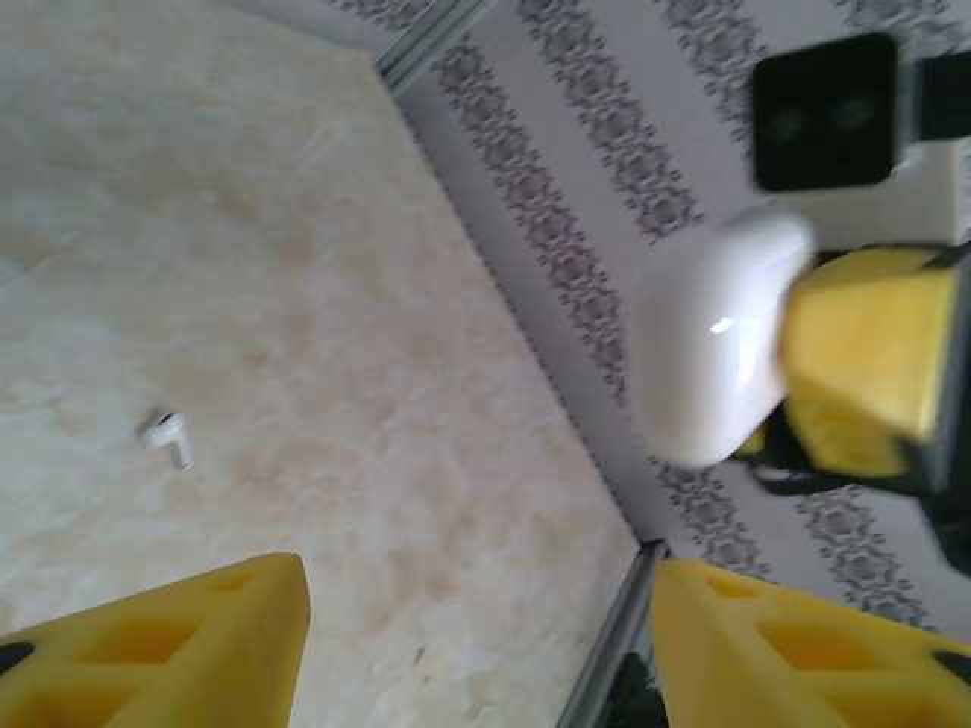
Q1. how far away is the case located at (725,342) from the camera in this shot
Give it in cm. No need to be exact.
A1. Approximately 10 centimetres.

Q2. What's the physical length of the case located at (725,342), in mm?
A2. Approximately 47 millimetres.

